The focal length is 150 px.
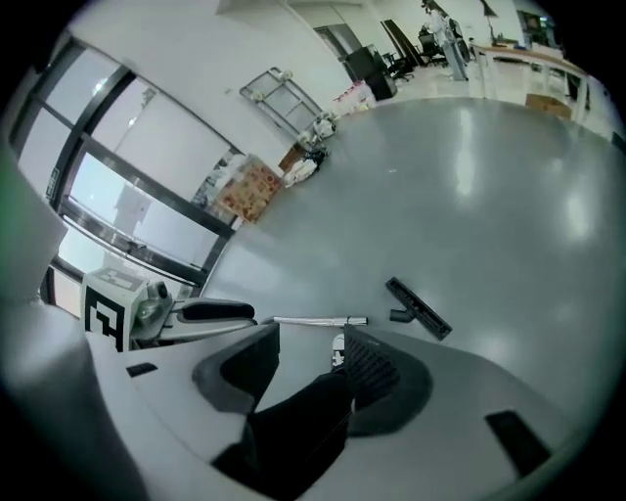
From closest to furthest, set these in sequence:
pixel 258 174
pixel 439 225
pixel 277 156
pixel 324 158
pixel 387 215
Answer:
pixel 439 225, pixel 387 215, pixel 324 158, pixel 258 174, pixel 277 156

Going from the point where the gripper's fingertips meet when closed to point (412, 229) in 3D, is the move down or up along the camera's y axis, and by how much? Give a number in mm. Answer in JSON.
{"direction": "up", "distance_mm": 149}

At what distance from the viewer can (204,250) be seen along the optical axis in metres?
1.707

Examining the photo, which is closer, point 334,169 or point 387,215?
point 387,215

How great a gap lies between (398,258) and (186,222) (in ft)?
6.935

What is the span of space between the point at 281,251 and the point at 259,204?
81.8 centimetres

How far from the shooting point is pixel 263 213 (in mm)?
1527

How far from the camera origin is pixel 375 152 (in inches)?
34.92

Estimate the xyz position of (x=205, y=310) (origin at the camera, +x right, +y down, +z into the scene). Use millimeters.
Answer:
(-144, 78, 168)

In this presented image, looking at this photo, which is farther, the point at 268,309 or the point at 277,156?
the point at 277,156

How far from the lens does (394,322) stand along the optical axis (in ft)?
1.441

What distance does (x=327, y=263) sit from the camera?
0.726 m

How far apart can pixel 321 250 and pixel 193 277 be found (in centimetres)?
190.3

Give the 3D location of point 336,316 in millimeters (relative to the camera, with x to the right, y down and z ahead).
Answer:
(100, 259, 575)

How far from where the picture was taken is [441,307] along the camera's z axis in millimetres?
365

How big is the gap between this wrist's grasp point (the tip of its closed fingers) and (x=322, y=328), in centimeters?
55.5

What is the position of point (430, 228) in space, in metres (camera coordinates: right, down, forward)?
(0.460, -0.096, 0.484)

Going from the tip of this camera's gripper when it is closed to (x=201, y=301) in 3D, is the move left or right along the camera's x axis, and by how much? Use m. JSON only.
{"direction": "left", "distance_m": 0.146}

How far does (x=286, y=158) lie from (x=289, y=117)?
1.610 feet

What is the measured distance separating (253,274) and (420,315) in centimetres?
106.9

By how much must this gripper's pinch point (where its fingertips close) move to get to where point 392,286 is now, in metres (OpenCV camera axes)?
(0.287, 0.063, 0.370)

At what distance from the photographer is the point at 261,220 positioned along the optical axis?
1.470 meters

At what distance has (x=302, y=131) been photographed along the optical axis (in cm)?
150.1

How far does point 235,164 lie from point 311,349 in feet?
5.500

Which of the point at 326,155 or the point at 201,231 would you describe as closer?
the point at 326,155

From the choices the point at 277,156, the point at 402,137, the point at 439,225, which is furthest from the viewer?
the point at 277,156

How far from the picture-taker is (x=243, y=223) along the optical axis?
1.831 meters
